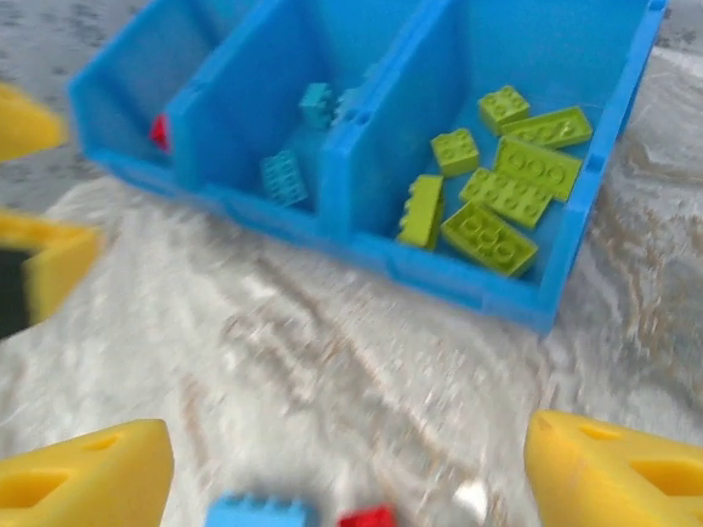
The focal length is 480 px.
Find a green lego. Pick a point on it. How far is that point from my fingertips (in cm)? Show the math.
Where the fingertips would meet: at (348, 437), depth ≈ 9.3 cm
Green lego: at (520, 202), depth ≈ 36.3 cm
Ahead = object depth − fingertip depth = 36.3 − 9.3 = 27.0 cm
Right of the fingertips ≈ 13.5 cm
Down from the fingertips ≈ -7.8 cm
Distance = √(ahead² + right² + down²) = √(27.0² + 13.5² + (-7.8)²) = 31.2 cm
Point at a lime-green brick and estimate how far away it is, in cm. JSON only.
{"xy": [504, 106], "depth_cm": 40.3}
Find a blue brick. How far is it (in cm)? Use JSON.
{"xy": [285, 523], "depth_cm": 27.3}
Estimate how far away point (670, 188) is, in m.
0.35
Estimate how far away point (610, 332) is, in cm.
31.0
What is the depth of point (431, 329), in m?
0.34
